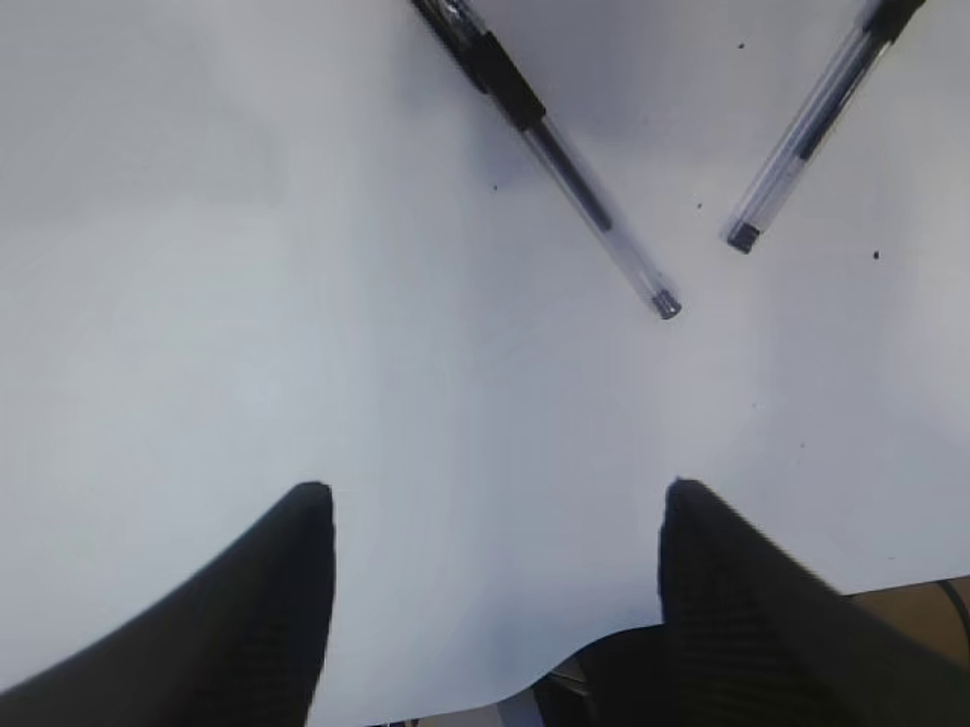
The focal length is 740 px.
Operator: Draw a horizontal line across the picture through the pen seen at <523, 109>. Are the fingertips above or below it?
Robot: below
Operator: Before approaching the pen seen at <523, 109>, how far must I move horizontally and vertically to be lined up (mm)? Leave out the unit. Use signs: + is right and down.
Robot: (+9, -56)
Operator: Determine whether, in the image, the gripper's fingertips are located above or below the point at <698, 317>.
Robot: below
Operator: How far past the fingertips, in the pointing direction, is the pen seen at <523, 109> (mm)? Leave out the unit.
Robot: 145
